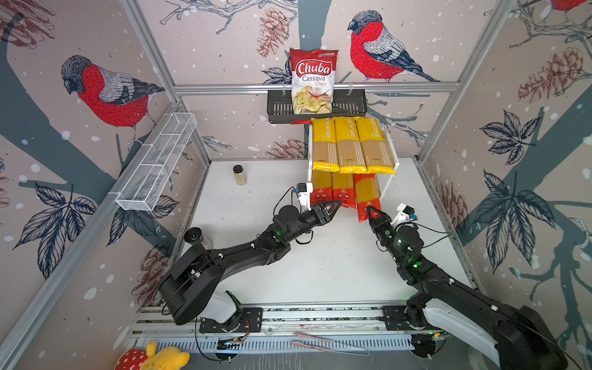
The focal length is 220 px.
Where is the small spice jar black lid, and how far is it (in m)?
(240, 178), 1.089 m
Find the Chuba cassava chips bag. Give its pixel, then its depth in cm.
(309, 98), 89.0 cm
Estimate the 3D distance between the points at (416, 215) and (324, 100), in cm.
53.8
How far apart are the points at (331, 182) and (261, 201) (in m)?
0.362
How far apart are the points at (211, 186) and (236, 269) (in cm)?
71.5
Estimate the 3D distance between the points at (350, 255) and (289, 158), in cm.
62.2
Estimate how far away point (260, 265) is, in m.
0.598
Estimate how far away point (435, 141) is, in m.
1.154
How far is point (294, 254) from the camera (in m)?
0.893
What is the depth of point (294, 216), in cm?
60.7
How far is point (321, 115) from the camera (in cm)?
89.0
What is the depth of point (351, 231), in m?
0.951
